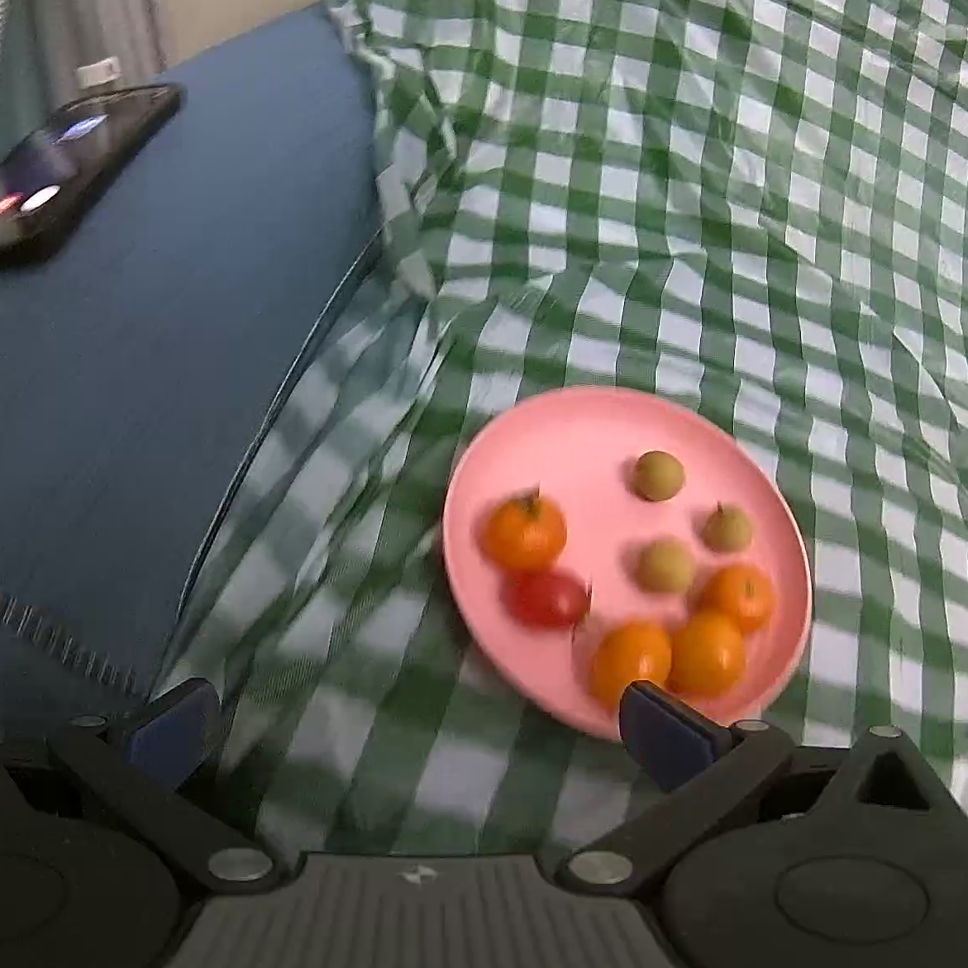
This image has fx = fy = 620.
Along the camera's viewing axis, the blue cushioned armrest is 16 centimetres out.
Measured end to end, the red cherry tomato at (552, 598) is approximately 4 centimetres.
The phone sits 18 centimetres from the camera.
